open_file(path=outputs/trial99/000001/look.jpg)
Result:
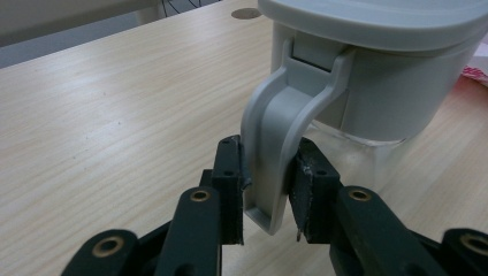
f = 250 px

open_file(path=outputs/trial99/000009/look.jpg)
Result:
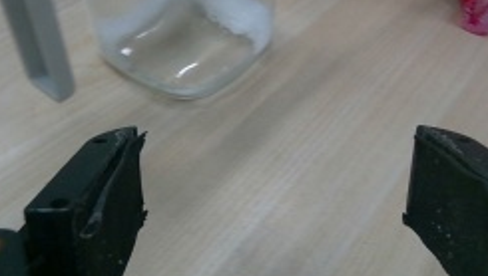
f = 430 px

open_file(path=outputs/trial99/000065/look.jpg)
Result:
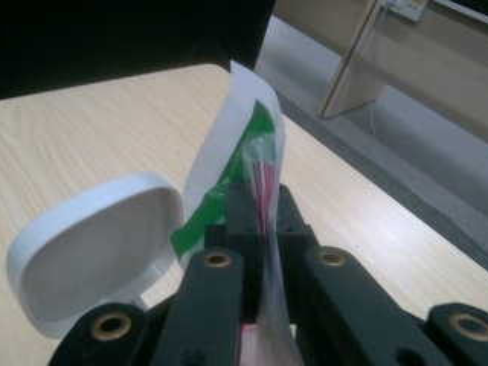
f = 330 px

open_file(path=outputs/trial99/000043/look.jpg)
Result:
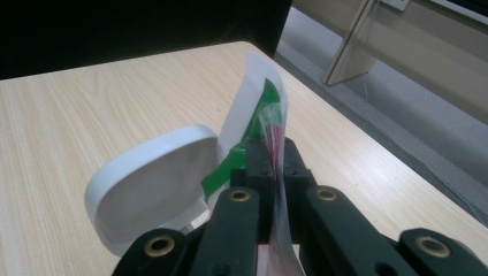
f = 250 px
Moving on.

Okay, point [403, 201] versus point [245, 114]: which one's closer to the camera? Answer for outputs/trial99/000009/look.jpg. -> Point [403, 201].
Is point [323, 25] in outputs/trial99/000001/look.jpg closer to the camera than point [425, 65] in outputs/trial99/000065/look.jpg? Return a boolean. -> True
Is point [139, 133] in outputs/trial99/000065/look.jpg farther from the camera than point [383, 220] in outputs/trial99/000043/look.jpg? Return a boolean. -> True
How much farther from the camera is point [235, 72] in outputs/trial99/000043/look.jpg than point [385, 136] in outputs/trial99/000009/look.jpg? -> 319 mm.
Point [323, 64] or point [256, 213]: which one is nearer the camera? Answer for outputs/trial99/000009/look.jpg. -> Point [256, 213].
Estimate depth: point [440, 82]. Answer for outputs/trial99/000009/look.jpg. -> About 200 mm.
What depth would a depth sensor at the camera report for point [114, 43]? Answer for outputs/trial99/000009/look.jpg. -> About 189 mm.
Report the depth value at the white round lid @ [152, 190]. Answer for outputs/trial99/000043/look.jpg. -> About 124 mm.
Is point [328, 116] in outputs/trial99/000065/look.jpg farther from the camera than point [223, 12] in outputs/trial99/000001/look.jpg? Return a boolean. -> True
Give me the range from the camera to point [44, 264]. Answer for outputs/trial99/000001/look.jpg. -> About 136 mm.
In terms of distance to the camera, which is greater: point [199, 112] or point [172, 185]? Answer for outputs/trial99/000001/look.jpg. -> Point [199, 112].
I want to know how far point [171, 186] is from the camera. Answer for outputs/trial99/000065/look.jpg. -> About 137 mm.
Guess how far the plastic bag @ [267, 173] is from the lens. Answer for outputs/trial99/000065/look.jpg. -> About 98 mm.
